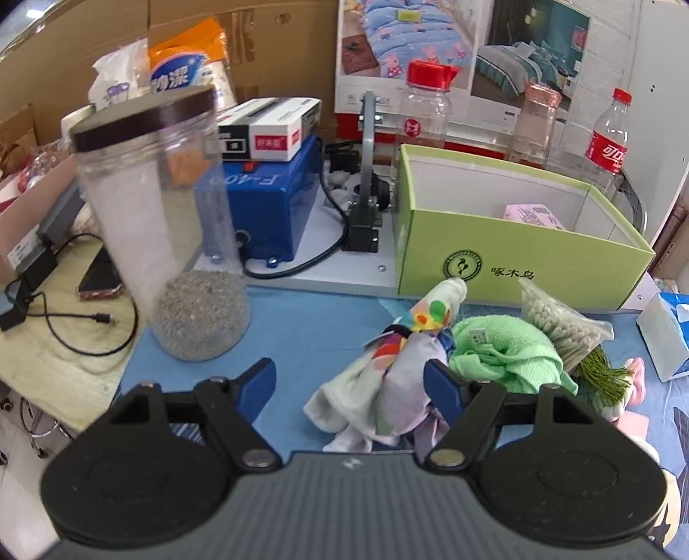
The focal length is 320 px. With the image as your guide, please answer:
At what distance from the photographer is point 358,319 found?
11.20 inches

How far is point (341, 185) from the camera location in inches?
17.10

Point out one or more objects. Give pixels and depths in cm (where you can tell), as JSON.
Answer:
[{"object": "pink packet", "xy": [534, 215], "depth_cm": 34.0}, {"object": "tall clear plastic jar", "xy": [166, 224]}, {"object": "nubby green towel", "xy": [504, 349], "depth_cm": 20.8}, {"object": "crumpled patterned cloth", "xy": [387, 382], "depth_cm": 16.7}, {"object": "open green cardboard box", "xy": [516, 258], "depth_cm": 24.9}, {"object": "blue desk mat", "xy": [292, 328], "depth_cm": 27.3}]

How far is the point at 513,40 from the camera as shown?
1.104 ft

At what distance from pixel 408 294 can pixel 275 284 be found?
12.5cm

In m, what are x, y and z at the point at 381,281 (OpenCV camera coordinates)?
(0.024, -0.005, 0.301)

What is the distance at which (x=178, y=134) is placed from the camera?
13.1 centimetres

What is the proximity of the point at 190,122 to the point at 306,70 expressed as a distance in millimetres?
361

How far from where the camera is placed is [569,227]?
381 millimetres

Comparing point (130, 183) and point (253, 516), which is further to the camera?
point (130, 183)

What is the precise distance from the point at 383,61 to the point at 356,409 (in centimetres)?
44.6

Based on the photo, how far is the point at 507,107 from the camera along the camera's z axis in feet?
1.38

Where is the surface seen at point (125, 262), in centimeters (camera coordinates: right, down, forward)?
(-14.6, -1.5, 16.5)

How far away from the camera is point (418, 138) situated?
0.35 m

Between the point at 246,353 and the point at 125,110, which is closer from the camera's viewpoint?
the point at 125,110

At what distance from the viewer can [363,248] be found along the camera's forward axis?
0.33 metres

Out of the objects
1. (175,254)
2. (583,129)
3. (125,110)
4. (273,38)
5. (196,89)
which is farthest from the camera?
(583,129)

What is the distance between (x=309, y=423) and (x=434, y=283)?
0.512ft
